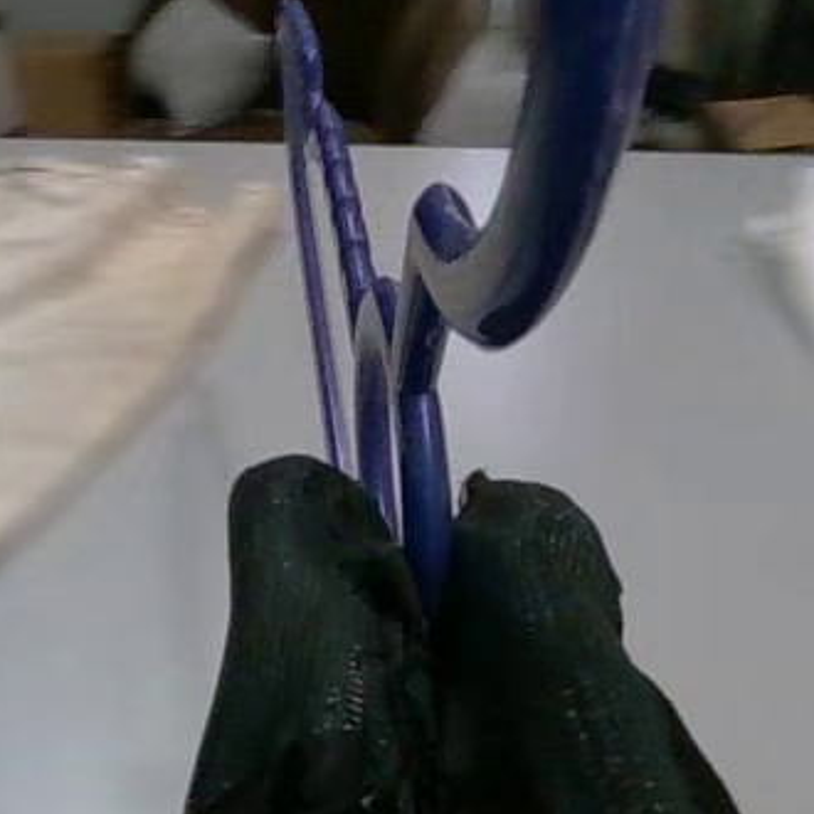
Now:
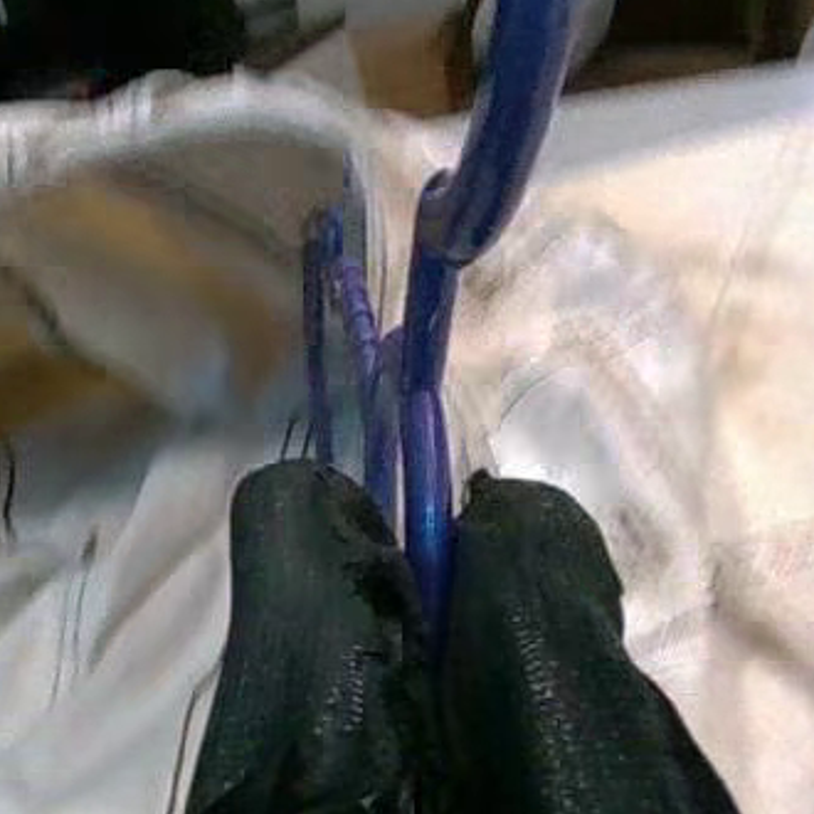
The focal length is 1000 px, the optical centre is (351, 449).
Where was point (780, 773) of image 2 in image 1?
hidden
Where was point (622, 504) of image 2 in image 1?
hidden
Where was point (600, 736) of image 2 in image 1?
on the gripper
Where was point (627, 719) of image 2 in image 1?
on the gripper
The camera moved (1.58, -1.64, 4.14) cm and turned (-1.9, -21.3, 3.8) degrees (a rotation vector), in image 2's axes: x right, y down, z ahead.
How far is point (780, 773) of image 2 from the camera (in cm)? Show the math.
Match in image 1: hidden, so can't triangulate
Depth: about 20.8 cm
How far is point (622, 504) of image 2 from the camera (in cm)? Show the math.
Match in image 1: hidden, so can't triangulate
Depth: about 25.5 cm
